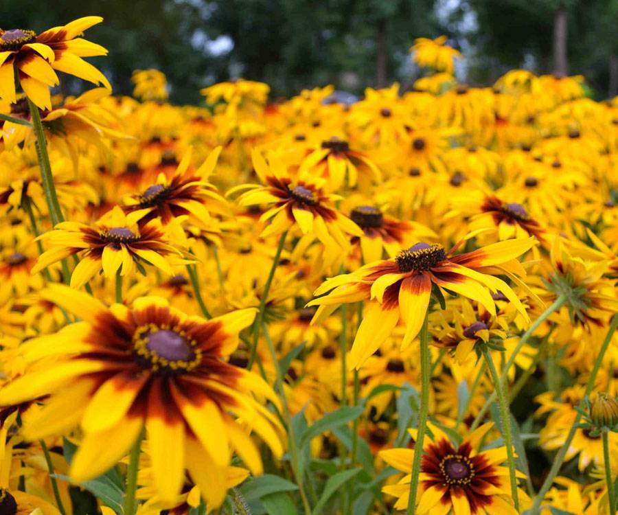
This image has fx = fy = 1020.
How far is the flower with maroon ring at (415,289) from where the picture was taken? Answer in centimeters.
39.0cm.

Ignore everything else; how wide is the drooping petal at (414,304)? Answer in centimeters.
1.1cm or so.

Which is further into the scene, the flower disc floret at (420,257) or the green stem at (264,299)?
The green stem is the farther one.

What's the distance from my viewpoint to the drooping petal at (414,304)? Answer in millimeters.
About 380mm.

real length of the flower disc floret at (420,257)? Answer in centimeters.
My estimate is 2.0cm.

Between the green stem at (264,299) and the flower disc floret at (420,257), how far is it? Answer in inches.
5.1in or so.

